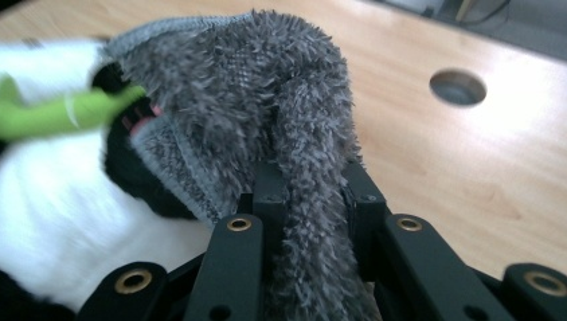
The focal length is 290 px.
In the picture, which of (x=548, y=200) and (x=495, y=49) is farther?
(x=495, y=49)

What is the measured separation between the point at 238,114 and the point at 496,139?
236mm

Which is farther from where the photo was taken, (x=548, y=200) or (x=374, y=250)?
(x=548, y=200)

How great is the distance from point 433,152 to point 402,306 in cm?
20.3

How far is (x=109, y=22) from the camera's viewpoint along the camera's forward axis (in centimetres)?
37.8

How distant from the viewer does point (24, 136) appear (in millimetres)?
133

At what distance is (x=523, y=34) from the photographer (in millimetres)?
1231

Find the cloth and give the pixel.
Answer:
(247, 94)

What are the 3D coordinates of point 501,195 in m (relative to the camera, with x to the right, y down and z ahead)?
(0.161, 0.026, 0.213)

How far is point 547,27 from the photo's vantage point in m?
1.18

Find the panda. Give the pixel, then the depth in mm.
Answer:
(59, 187), 121 mm

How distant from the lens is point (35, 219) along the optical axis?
11.5 centimetres

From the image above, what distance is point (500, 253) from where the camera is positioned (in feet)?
0.63

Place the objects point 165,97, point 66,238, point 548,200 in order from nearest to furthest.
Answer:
point 165,97 < point 66,238 < point 548,200

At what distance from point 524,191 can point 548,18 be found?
1421 millimetres

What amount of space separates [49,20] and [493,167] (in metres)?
0.54

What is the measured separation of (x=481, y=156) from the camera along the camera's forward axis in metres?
0.23

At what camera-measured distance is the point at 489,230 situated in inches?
7.89

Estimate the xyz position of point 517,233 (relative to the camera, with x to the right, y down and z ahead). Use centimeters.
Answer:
(16.0, 5.0, 19.8)
